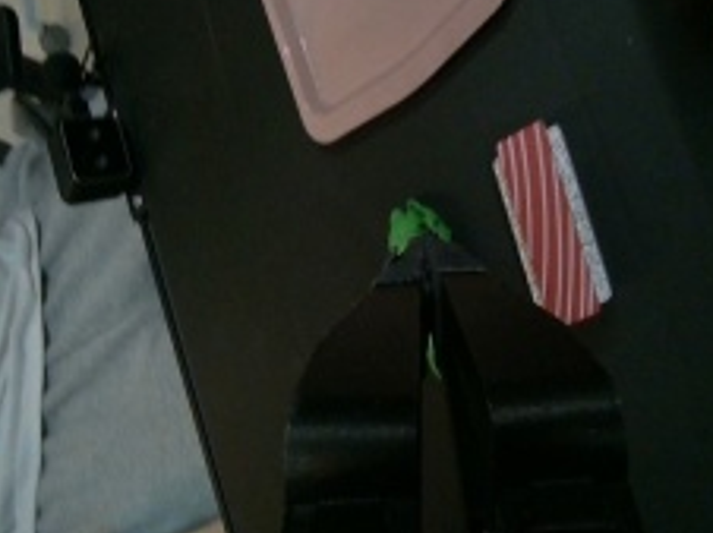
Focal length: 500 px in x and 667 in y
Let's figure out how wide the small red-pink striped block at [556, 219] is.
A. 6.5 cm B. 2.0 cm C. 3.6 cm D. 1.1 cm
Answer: C
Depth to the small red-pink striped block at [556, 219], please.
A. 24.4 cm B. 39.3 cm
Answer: A
